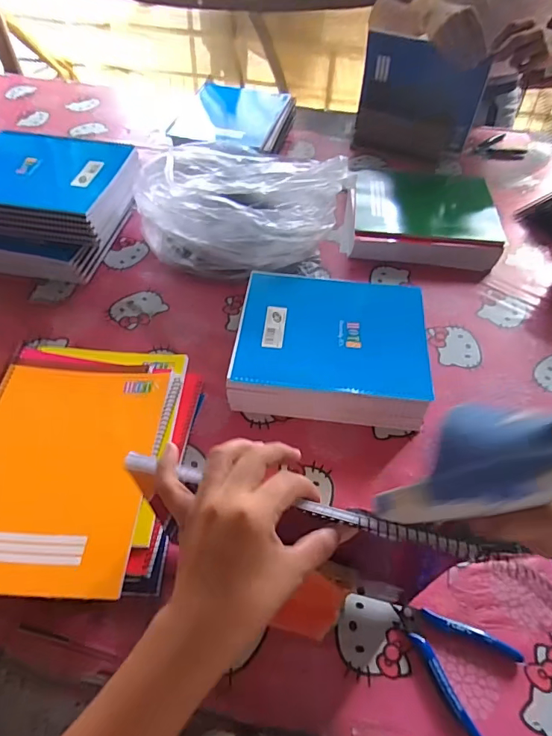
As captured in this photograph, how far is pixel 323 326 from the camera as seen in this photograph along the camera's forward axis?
2.011 feet

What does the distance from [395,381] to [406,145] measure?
722mm

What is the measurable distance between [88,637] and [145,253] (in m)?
0.590

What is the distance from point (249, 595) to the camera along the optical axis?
0.829 feet

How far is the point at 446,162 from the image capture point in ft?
3.318

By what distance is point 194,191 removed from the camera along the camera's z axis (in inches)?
25.91

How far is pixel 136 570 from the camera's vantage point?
43.5 centimetres

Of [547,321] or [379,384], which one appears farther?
[547,321]

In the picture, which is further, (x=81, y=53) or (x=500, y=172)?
(x=81, y=53)

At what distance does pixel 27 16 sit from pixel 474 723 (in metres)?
2.227

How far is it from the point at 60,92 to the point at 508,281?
1187 mm

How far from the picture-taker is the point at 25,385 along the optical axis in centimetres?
53.3

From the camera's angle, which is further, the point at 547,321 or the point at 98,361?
the point at 547,321

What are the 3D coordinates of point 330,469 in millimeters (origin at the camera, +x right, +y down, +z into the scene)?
(66, 123, 547)

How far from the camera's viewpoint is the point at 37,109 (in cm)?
110.3

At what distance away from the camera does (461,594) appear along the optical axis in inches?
18.26

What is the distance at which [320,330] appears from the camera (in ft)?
2.000

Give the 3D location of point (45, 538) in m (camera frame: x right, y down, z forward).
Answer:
(-0.228, 0.169, 0.444)

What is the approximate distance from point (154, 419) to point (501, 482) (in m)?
0.386

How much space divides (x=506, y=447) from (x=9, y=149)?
0.887 metres

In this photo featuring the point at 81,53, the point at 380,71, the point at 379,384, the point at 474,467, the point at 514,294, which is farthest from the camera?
the point at 81,53

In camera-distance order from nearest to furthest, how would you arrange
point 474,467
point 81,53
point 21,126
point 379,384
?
point 474,467 < point 379,384 < point 21,126 < point 81,53

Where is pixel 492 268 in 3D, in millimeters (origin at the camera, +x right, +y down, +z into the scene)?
(381, -175, 788)
